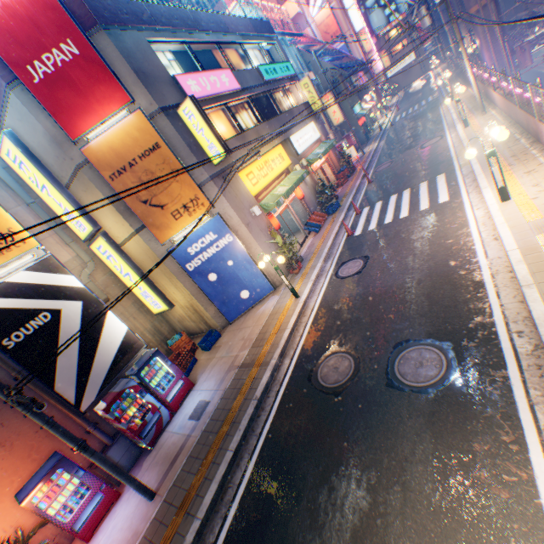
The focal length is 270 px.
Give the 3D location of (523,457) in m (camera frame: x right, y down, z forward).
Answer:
(3.54, 2.62, 3.84)

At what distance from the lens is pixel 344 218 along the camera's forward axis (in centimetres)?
1600

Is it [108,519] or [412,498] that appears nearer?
[412,498]

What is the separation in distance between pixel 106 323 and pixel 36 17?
10.2 m

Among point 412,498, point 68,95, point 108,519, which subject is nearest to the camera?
point 412,498

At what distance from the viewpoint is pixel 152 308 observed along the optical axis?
1395 cm

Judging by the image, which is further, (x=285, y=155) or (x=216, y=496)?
(x=285, y=155)

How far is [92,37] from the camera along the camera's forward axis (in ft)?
31.0

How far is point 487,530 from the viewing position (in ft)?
11.5

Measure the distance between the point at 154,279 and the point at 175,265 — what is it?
1.74 meters

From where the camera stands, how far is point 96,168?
33.4ft

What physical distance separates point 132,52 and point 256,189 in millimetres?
6969

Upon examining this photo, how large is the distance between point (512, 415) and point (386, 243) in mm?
7480

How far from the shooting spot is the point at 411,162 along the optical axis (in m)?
17.1

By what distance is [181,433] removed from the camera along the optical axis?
8.45m

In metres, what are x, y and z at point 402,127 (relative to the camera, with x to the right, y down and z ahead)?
(13.50, -14.99, 28.14)

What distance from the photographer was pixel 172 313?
1404 cm

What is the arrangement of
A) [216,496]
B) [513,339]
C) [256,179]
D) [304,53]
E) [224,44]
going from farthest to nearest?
1. [304,53]
2. [224,44]
3. [256,179]
4. [216,496]
5. [513,339]

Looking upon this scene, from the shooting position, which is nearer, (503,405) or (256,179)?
(503,405)

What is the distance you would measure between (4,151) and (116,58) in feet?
19.8

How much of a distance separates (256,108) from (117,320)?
1368 cm

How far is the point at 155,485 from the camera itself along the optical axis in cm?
732

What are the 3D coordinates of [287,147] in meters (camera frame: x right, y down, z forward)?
(1.03, -8.17, 17.84)
